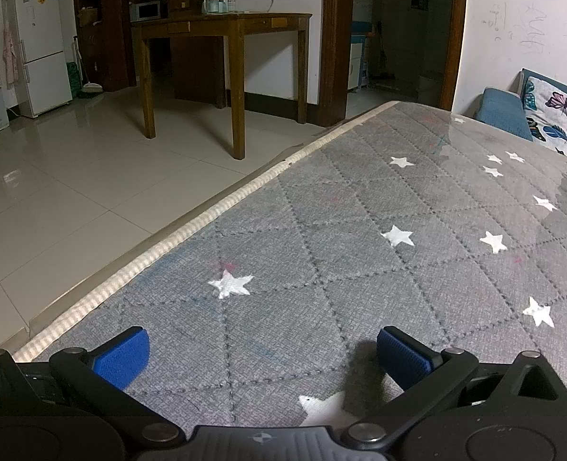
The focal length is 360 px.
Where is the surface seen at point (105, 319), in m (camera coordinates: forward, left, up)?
(0.163, 0.092, -0.046)

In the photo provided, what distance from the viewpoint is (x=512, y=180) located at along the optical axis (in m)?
0.321

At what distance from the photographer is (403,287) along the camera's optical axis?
0.191 meters

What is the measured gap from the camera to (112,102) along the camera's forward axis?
2994 mm

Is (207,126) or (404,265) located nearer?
(404,265)

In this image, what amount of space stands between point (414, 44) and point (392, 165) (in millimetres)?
3972

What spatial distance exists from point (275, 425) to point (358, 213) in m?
0.165

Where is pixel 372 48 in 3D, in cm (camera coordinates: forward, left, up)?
(337.6, -97.3, 195.7)

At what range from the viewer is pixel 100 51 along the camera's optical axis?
3.207 m

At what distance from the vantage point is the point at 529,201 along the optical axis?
287mm

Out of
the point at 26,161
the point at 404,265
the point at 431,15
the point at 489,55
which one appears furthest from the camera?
the point at 431,15

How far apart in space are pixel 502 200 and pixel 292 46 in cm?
225.4

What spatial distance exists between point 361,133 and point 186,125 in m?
2.160

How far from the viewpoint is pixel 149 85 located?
197.6cm

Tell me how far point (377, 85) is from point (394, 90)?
212mm

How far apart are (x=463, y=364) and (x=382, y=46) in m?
4.277

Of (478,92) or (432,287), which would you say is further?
(478,92)

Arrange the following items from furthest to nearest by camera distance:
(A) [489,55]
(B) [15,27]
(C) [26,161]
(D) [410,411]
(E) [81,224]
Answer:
(B) [15,27] → (C) [26,161] → (A) [489,55] → (E) [81,224] → (D) [410,411]

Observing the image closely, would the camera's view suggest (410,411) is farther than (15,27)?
No

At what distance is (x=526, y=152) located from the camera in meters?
0.405

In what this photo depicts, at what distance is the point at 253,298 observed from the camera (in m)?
0.181

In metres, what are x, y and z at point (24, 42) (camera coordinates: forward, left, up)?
(2.344, 2.429, 1.855)

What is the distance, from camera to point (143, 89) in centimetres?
196.5
